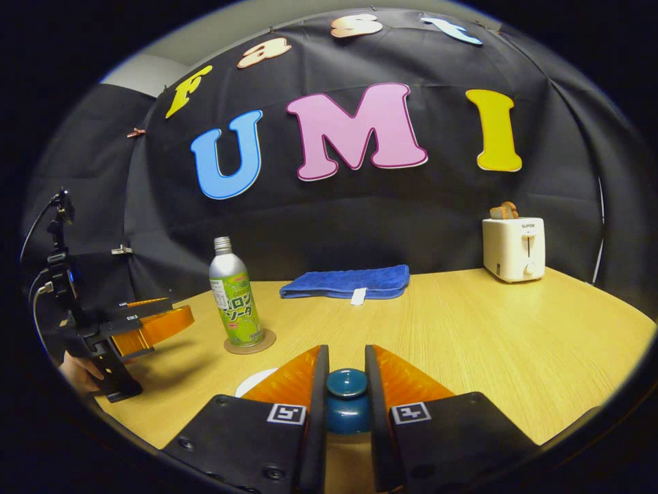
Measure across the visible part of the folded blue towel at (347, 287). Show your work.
Actual size ≈ 38.1 cm
Opposite edges: (279, 293), (409, 282)
Size in pixels = √((409 − 279)² + (293 − 282)²) = 130 px
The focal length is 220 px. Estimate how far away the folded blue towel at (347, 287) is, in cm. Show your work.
Depth = focal length × actual size ÷ size in pixels = 220 × 38.1 ÷ 130 = 64.5 cm
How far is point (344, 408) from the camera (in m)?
0.085
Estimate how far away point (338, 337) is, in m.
0.357
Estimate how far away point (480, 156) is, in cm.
50.6
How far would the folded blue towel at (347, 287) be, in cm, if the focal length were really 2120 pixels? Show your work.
Depth = focal length × actual size ÷ size in pixels = 2120 × 38.1 ÷ 130 = 621.3 cm
